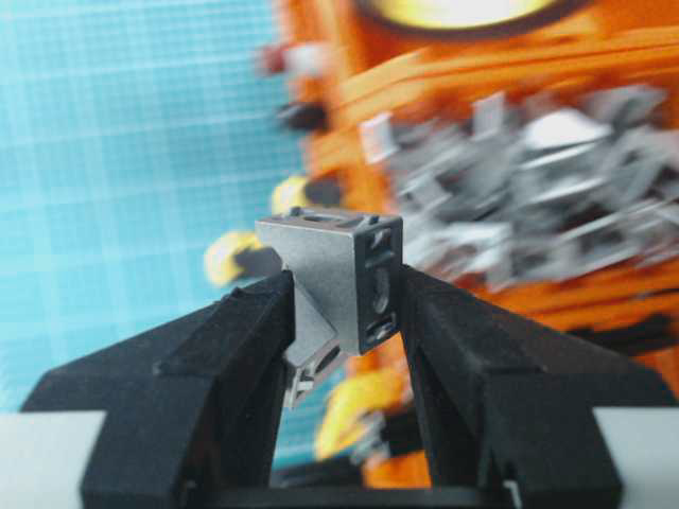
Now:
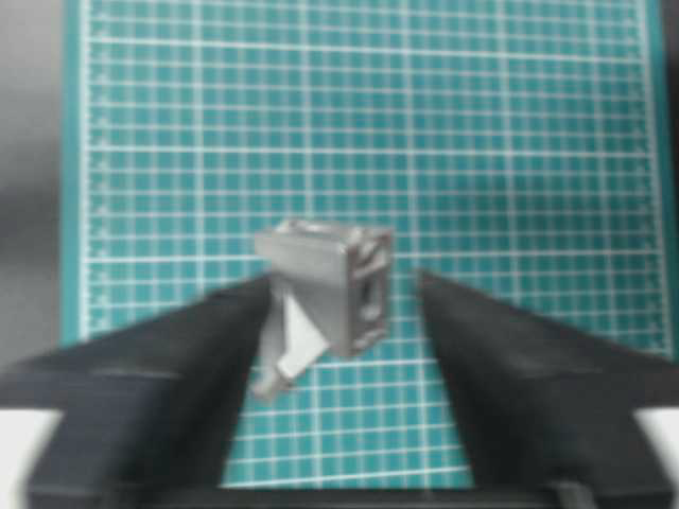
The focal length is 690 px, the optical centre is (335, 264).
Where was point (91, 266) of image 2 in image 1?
out of view
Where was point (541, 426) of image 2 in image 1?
on the gripper
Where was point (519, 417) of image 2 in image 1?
on the gripper
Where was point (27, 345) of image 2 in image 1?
out of view
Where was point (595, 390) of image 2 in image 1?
on the gripper
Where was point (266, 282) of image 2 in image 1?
on the gripper
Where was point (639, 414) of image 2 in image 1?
on the gripper
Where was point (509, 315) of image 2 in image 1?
on the gripper
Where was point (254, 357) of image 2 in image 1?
on the gripper
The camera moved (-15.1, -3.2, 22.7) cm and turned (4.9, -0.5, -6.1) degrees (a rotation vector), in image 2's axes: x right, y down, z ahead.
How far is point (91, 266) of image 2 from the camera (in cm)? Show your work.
Same point in image 1: out of view, so can't triangulate
Estimated depth: about 28.6 cm
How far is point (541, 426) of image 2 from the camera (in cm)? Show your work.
Same point in image 1: it moves with the camera, so can't triangulate
Estimated depth: about 8.0 cm
